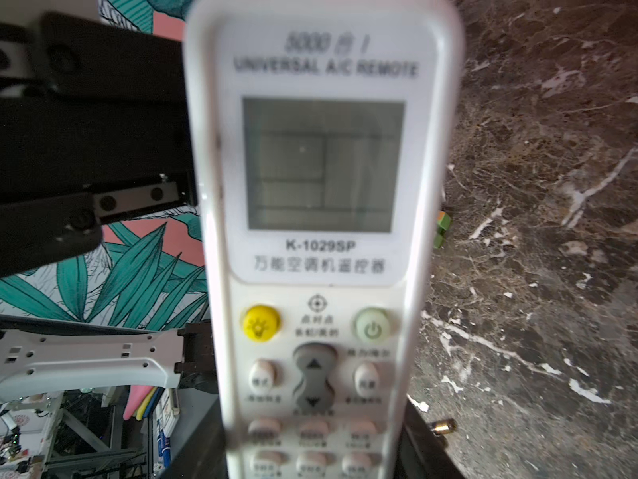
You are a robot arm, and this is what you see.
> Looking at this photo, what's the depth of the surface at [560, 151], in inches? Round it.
Depth: 10 inches.
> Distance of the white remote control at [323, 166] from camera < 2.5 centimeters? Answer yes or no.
no
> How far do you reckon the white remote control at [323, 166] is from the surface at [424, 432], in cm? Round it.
Roughly 7 centimeters in a straight line.
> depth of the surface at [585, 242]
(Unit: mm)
I'd say 226 millimeters.
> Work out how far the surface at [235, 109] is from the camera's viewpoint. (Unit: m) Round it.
Its depth is about 0.05 meters.
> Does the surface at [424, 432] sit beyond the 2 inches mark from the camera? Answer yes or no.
yes
